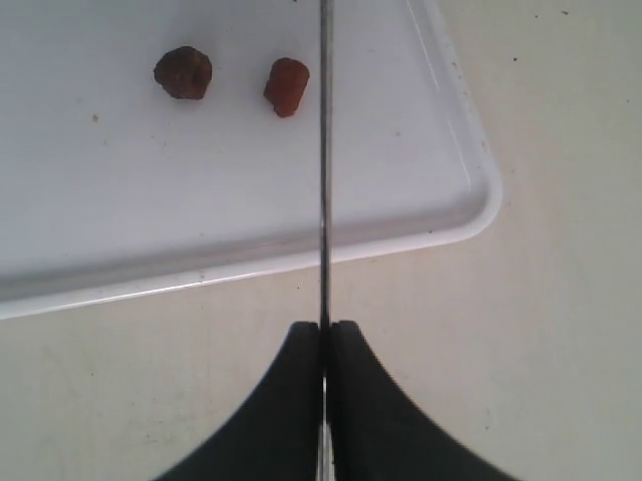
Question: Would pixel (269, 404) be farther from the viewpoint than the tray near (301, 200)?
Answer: Nope.

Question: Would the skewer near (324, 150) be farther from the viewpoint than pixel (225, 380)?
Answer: Yep.

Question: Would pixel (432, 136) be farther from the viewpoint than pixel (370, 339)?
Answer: Yep.

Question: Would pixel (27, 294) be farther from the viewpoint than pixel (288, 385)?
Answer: Yep.

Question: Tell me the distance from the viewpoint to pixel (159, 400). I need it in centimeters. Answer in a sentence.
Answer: The estimated depth of pixel (159, 400) from the camera is 19.0 centimetres.

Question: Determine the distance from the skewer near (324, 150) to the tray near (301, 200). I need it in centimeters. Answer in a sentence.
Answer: The segment joining the skewer near (324, 150) and the tray near (301, 200) has a length of 2.9 centimetres.

